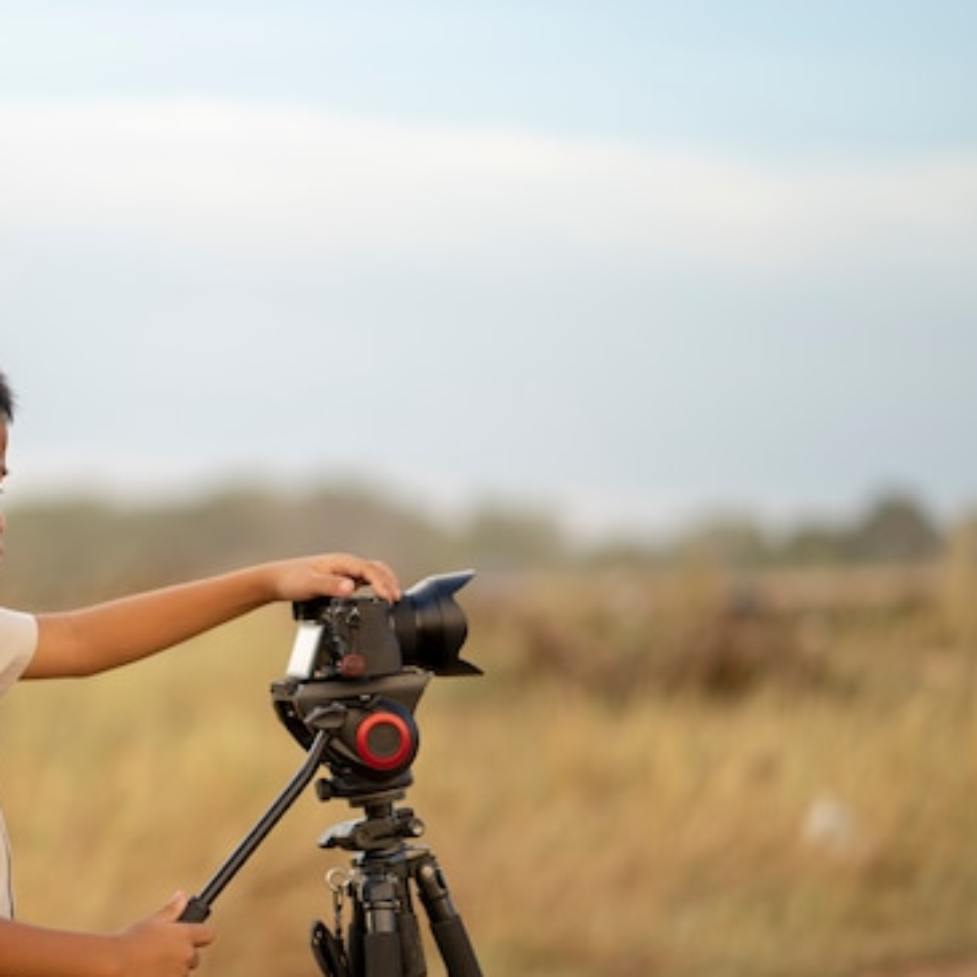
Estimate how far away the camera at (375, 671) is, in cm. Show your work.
Opposite edges: (375, 595), (375, 796)
Actual span ~ 25.9 cm
Span in the image = 796 - 595 = 201 px
Focal length ~ 2270 px
Depth = focal length * actual span / span in the image = 2270 * 25.9 / 201 = 292.5 cm
